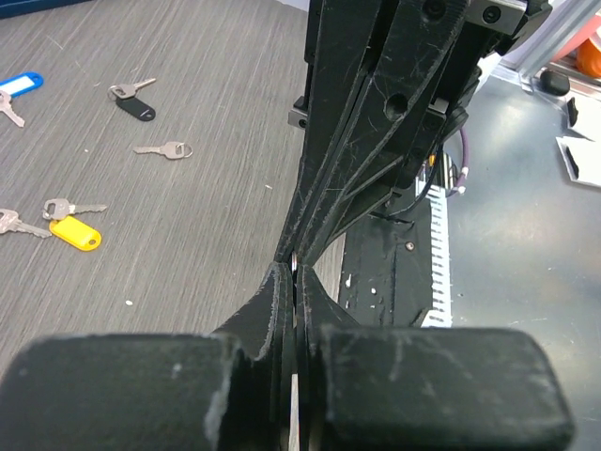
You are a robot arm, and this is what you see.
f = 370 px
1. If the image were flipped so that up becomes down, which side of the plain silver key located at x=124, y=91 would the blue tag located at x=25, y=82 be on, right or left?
left
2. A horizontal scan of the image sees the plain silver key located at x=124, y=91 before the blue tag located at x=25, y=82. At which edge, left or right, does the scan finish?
left
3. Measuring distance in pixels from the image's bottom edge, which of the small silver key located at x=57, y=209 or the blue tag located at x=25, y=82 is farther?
the blue tag
